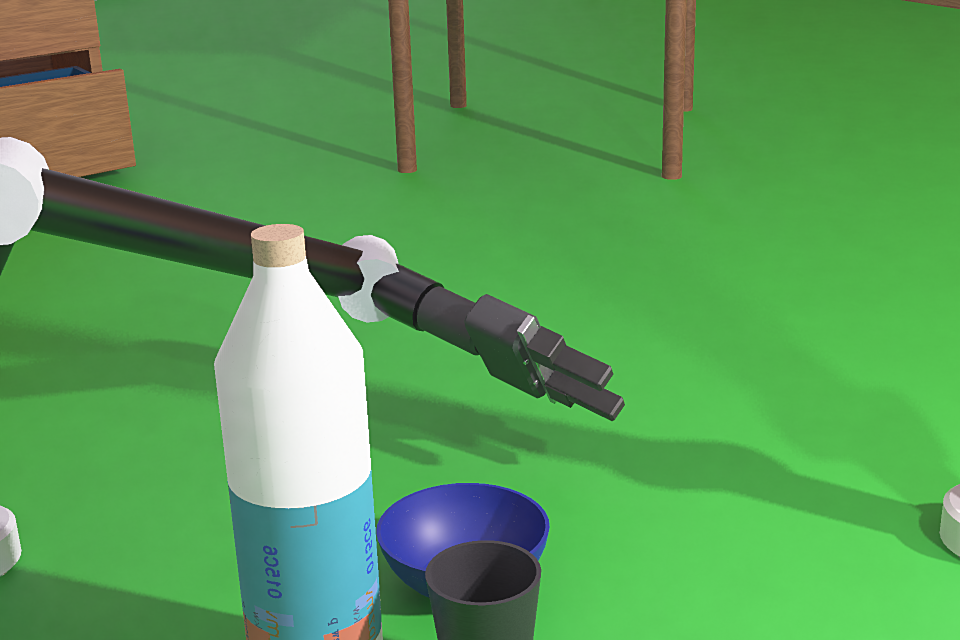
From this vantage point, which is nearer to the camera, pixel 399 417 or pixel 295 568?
pixel 295 568

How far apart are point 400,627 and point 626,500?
239mm

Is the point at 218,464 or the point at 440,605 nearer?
the point at 440,605

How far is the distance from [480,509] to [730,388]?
0.349 metres

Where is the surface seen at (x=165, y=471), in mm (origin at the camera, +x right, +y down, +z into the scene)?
(-269, 130, 1168)

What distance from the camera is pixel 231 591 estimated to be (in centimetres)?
99.8

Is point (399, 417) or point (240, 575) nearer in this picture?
point (240, 575)

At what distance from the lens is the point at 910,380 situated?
50.67 inches

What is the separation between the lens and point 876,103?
225.0cm

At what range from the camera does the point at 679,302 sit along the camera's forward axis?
4.863 ft

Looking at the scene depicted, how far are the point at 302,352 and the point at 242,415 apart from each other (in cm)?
5.2

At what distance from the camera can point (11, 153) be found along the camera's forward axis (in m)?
0.926

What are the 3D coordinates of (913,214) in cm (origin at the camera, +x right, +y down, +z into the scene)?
(54.9, -13.4, 172.8)

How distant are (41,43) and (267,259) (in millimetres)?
1307

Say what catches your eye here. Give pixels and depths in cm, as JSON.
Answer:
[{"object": "bowl", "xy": [455, 523], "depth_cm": 103.7}]

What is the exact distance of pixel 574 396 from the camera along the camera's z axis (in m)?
1.104

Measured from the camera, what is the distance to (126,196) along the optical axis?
99.3 cm

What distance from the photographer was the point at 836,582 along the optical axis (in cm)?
98.5
